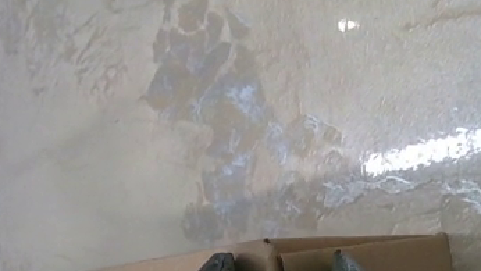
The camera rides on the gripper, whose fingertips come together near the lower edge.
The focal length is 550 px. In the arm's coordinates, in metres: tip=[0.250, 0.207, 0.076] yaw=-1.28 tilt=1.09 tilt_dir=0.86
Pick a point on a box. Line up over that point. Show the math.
Box: at (406, 270)
Spot straight below the gripper: (285, 267)
Error right in the image ~ 0.009 m
Error up in the image ~ -0.005 m
Image right, in the arm's axes = (cos(yaw), sin(yaw)) = (cos(-1.28), sin(-1.28)) = (0.287, -0.958)
Image up, in the arm's axes = (-sin(yaw), cos(yaw)) = (0.958, 0.287)
Move = error right * image right + error up * image up = 0.009 * (0.287, -0.958) + (-0.005) * (0.958, 0.287) = (-0.002, -0.010) m
Target = tip + move = (0.250, 0.207) + (-0.002, -0.010) = (0.248, 0.197) m
Distance to move = sqrt((-0.002)**2 + (-0.010)**2) = 0.010 m
Lined up already (within 0.02 m)? 0.010 < 0.02, so yes
